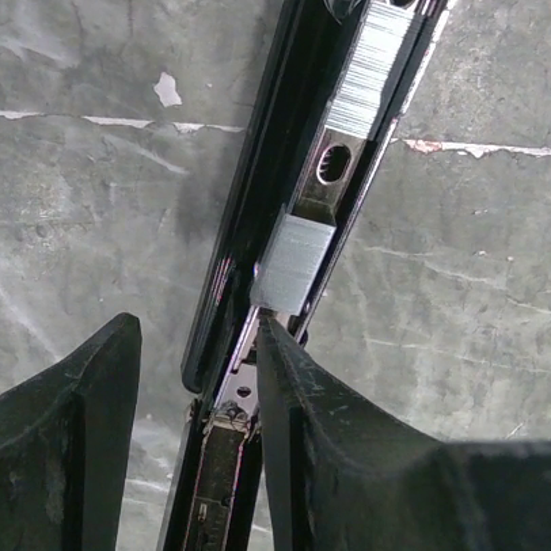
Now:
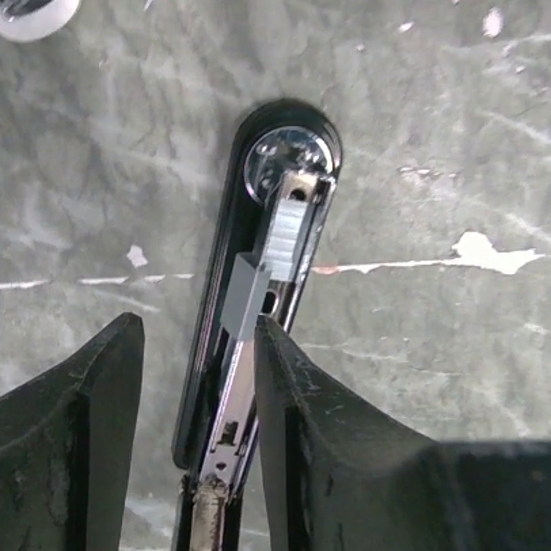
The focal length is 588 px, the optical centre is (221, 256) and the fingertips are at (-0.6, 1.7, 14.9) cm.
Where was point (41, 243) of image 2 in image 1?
[37, 54]
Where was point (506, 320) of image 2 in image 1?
out of view
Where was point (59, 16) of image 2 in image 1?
out of view
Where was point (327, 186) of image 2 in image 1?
out of view
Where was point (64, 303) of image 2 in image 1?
[62, 147]
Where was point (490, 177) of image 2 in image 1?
out of view
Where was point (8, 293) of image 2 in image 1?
out of view
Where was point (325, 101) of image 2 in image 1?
out of view
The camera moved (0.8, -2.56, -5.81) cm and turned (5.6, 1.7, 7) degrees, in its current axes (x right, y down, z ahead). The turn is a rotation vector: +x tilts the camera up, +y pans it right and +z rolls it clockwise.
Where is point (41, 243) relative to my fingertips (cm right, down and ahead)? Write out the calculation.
In image 1: (37, 54)
Lens distortion: small
Corrected for the turn = (37, 54) rotated by (-5.6, -1.7, -7) degrees = (3, 139)
Shift in y = 139 − 243 = -104 px
Pixels from centre = 139 − 256 = -117 px
Depth = (focal length × move down − pixels from centre × move ahead) / shift = (588 × (-2.56) − (-117) × (-5.81)) / (-104) = (-1505.28 − 679.77) / (-104) = -2185.05 / (-104) = 21.0 cm
Right of the camera = (x − centre x) × depth / focal length = (41 − 221) × 21.0 / 588 = -6.4 cm
Down from the camera = (y − centre y) × depth / focal length = (243 − 256) × 21.0 / 588 = -0.5 cm
From the fingertips = (right, down, depth) − fingertips = (-6.4, -0.5, 21.0) − (-0.6, 1.7, 14.9) = (-5.8, -2.2, 6.1) cm
Between the fingers? no
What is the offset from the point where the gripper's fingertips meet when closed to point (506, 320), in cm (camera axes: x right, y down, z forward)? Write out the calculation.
In image 1: out of view, so can't triangulate
Depth by eye ≈ 23.4 cm
Right of the camera ≈ 11.5 cm
Down from the camera ≈ 2.6 cm
From the fingertips = (right, down, depth) − fingertips = (11.5, 2.6, 23.4) − (-0.6, 1.7, 14.9) = (12.1, 0.9, 8.5) cm
Between the fingers? no
